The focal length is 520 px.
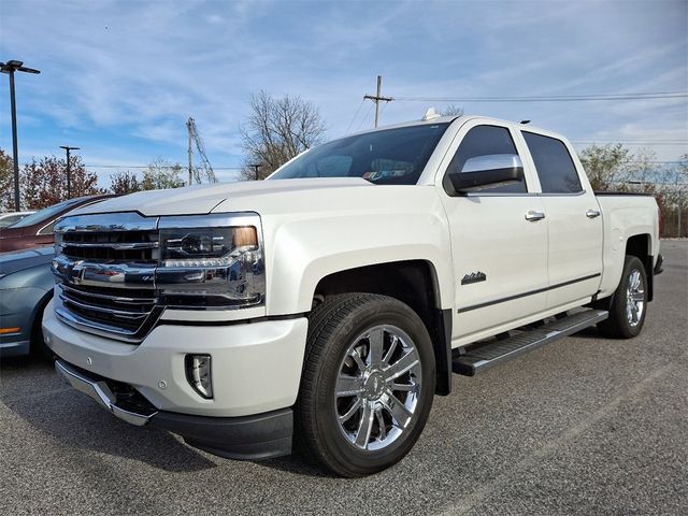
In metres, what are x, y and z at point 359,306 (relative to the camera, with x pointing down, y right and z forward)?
(0.23, 0.07, 2.44)

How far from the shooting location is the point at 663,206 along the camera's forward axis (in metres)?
32.2

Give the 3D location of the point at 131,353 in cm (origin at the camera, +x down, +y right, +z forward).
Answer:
(40, -90, 220)

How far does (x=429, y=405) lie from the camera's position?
9.14ft

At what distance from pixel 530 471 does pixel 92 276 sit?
2.34 m

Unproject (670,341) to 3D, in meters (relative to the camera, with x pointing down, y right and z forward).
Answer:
(0.84, 3.30, 5.27)

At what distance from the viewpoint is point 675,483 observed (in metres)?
2.49

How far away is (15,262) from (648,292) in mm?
6127

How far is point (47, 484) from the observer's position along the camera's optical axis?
2.52 metres

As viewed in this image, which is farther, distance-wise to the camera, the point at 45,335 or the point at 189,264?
the point at 45,335

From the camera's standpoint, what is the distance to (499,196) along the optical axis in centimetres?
340

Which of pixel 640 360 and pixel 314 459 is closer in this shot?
pixel 314 459

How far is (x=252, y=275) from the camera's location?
2.12 meters

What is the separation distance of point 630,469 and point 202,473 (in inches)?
85.1

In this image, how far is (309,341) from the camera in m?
2.30

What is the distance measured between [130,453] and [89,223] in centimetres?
128

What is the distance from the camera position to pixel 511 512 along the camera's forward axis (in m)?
2.26

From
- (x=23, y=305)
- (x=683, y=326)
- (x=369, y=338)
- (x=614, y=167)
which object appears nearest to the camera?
(x=369, y=338)

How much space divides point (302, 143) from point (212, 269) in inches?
1480

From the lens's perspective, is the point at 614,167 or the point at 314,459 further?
the point at 614,167

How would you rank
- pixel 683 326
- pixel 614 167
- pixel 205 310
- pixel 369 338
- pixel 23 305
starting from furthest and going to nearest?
pixel 614 167 → pixel 683 326 → pixel 23 305 → pixel 369 338 → pixel 205 310

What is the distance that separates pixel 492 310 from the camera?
10.8 ft

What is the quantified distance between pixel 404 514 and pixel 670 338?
4.45 metres
